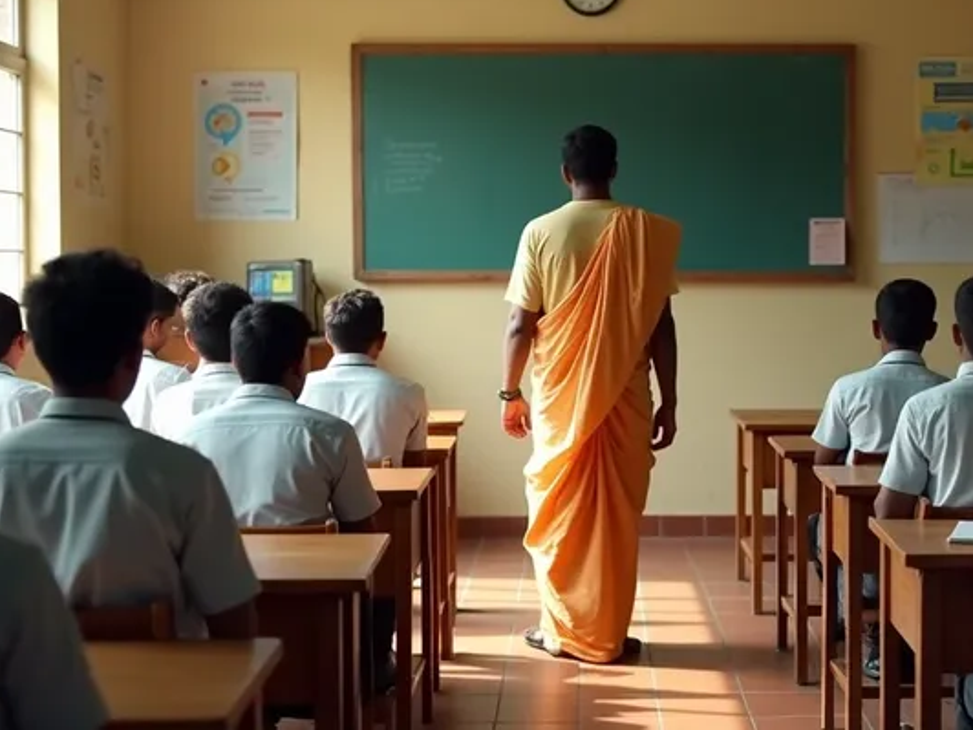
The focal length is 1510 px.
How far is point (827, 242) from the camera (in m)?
6.84
